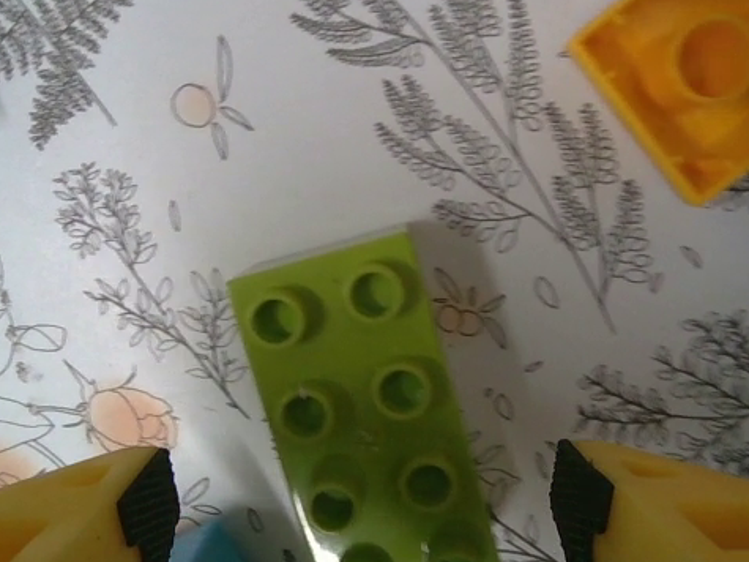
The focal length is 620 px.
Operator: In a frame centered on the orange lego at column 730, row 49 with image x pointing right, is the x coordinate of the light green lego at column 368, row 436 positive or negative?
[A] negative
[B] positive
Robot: [A] negative
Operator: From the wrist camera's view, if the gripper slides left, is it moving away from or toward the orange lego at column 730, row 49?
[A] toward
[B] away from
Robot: [B] away from
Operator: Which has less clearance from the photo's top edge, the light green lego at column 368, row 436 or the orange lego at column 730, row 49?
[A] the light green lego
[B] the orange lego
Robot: [B] the orange lego
